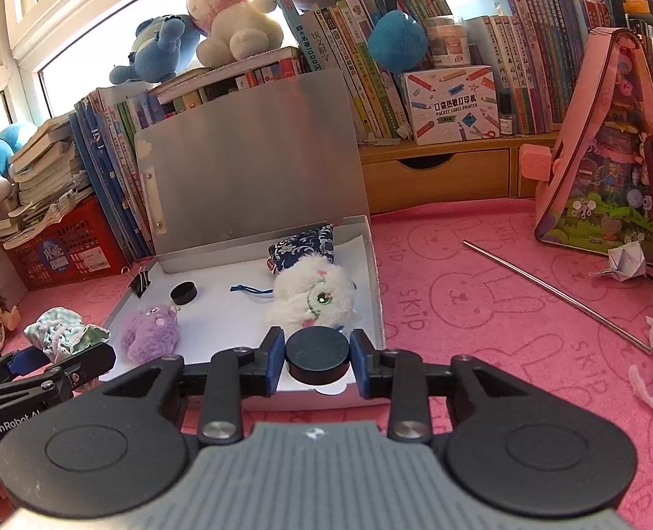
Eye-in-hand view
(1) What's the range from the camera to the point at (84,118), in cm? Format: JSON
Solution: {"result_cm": 35.2}
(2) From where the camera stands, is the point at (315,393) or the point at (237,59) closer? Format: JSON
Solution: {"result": "point at (315,393)"}
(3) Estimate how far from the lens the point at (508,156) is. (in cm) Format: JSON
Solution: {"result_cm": 36.4}
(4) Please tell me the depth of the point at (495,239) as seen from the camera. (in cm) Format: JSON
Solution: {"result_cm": 33.7}
